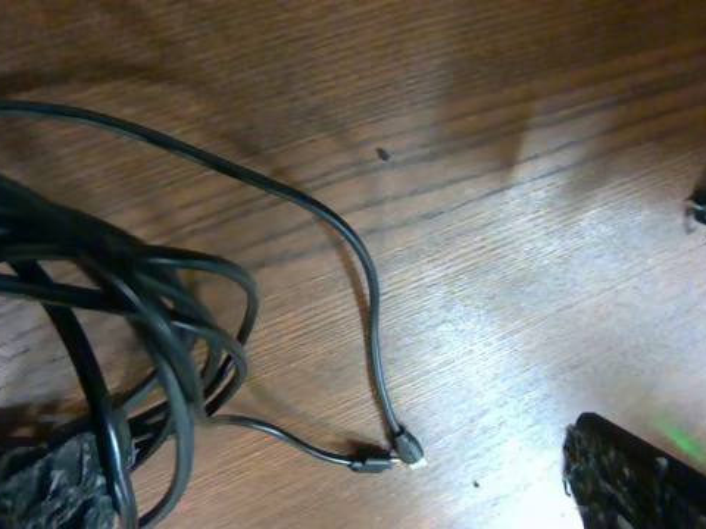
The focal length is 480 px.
- How far is pixel column 611, row 160 from me, looking through this camera? Answer in a sentence.
- In camera coordinates, pixel column 611, row 160 has a depth of 19.4 cm.
- Which has the larger distance to the camera, pixel column 69, row 138 or pixel column 534, row 231? Answer in a sentence.
- Comparing how far pixel column 69, row 138 and pixel column 534, row 231 are from the camera, the farther is pixel column 534, row 231.
- Of the two, pixel column 122, row 182 and pixel column 581, row 278, which is closest to the camera? Answer in a sentence.
- Of pixel column 122, row 182 and pixel column 581, row 278, nearest the camera position is pixel column 122, row 182.
- Could you estimate how far pixel column 578, row 30 is from the camera? Answer in a sentence.
- From the look of it, pixel column 578, row 30 is 16.5 cm from the camera.
